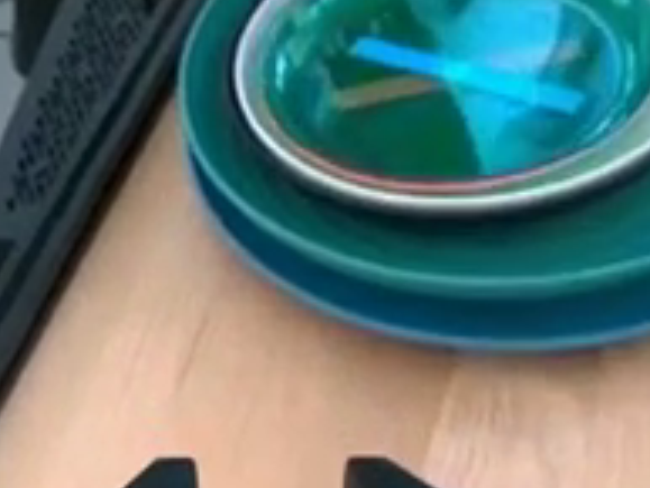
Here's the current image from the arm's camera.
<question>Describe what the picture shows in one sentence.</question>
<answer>A shiny teal-green dish with a pale rim sits on stacked green and blue plates on a light wooden surface, beside a long black object with a textured top.</answer>
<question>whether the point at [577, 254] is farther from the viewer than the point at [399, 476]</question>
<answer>Yes.</answer>
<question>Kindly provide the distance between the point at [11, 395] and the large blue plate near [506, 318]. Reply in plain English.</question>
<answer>18.4cm</answer>
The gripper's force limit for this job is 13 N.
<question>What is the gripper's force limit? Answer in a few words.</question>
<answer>13 N</answer>
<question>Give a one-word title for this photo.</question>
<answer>Dishes</answer>
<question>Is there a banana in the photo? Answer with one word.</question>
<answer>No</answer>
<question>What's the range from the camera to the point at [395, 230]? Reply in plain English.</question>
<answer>About 40.1cm.</answer>
